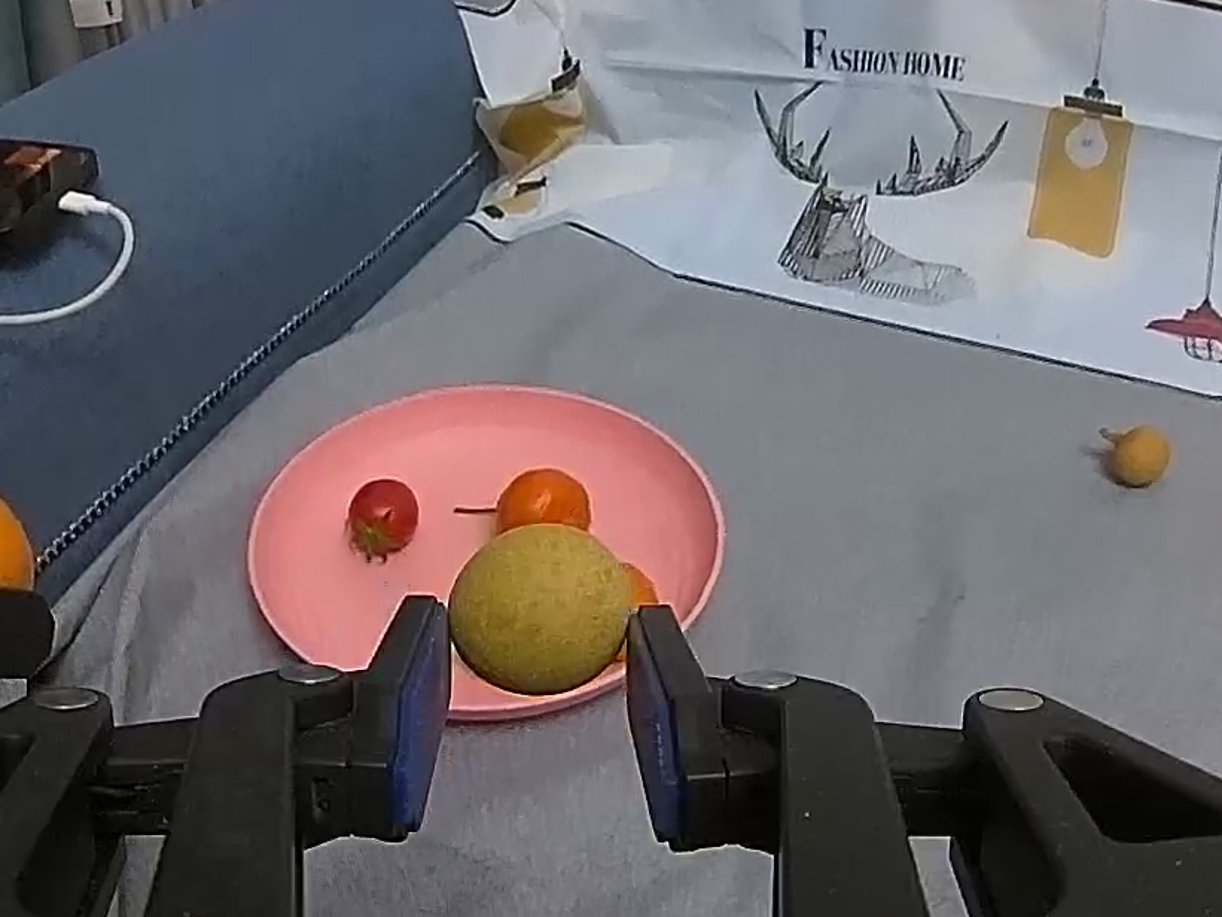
Question: Would the cherry tomato at 381,523 need a longer hook than the yellow-green fruit at 546,596 to pull it in to the camera?
Answer: yes

Question: If the centre marker had to be moved to sit on the cherry tomato at 381,523, should the marker go left or right?
Answer: left

